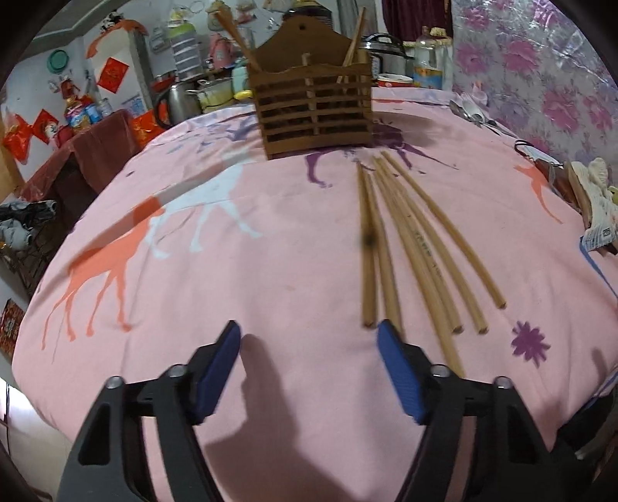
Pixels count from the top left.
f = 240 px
Prompt: Depth-wise, point (x=182, y=111) or point (x=153, y=256): which comes first?
Response: point (x=153, y=256)

Prompt: If I'm looking through this camera, how far away is the loose chopsticks at (x=409, y=239)?
Response: approx. 0.163m

Prompt: Point (x=424, y=213) closer than 0.4m to the lens?
Response: yes

Prompt: What is the direct line distance between the slatted wooden holder at (x=313, y=112) and point (x=235, y=300)?
Response: approx. 0.234m

Prompt: Tell me how far into the scene the pink worktop at (x=251, y=277) sits, measured from the camera.
Response: approx. 0.157m

Prompt: Please determine how far apart the pink worktop at (x=251, y=277) and point (x=321, y=158) are.
Response: approx. 0.175m

Prompt: Find which of point (x=297, y=389) and the slatted wooden holder at (x=313, y=112) lies farther from the camera.
Response: the slatted wooden holder at (x=313, y=112)

Prompt: Camera-wise, point (x=321, y=158) or point (x=457, y=237), which is closer?
Response: point (x=457, y=237)

